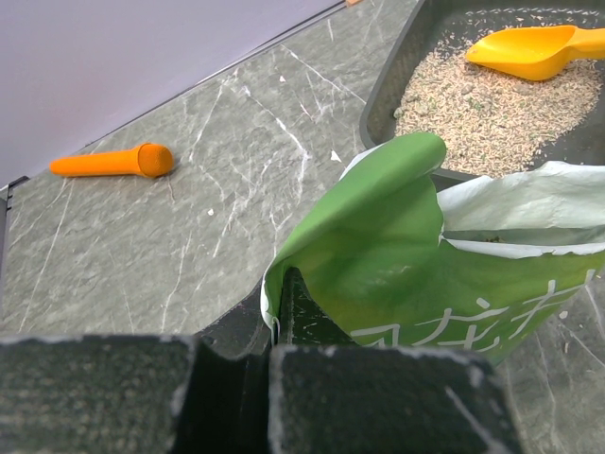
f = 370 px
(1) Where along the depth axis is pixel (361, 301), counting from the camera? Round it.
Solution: Roughly 15 cm.
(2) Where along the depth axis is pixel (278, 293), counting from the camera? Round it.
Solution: Roughly 11 cm.
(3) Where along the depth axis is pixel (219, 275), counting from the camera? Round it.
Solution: Roughly 44 cm.
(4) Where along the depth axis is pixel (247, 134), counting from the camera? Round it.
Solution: Roughly 55 cm.
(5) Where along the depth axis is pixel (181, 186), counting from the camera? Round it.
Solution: Roughly 53 cm.
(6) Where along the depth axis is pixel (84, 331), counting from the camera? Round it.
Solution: Roughly 45 cm.
